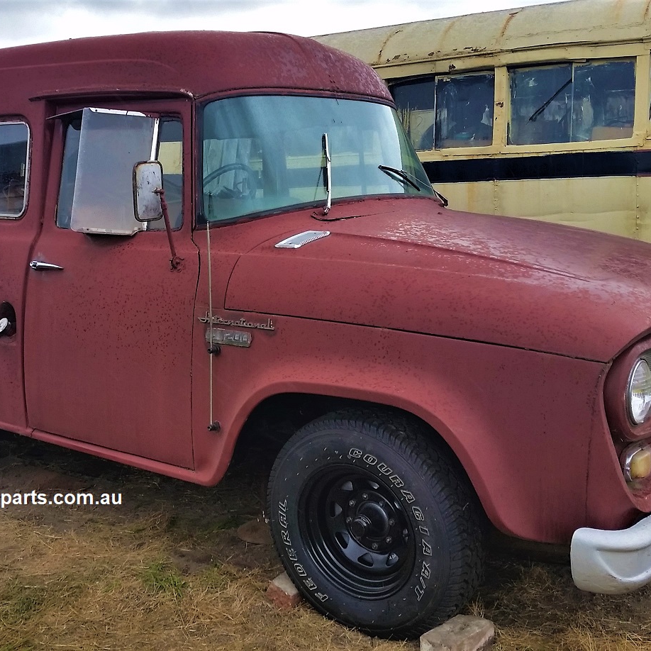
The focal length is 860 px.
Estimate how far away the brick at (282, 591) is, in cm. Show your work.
Edges: (274, 578), (295, 607)
Physical size: about 13.6 cm
Size in the image = sqrt((295 - 274)^2 + (607 - 578)^2) = 36 px
Depth = focal length * physical size / size in the image = 860 * 13.6 / 36 = 324.9 cm
